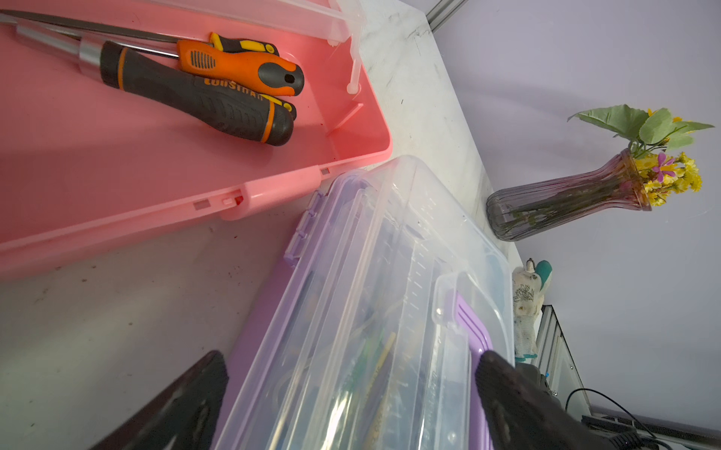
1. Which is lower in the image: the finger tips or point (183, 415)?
point (183, 415)
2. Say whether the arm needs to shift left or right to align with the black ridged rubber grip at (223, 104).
left
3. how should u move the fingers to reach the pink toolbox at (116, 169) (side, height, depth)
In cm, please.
14.7 cm to the left / 4.5 cm up / 8.9 cm forward
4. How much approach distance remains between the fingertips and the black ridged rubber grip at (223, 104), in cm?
13.2 cm
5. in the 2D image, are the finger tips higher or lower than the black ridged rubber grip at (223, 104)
lower
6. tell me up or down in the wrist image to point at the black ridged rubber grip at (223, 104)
up
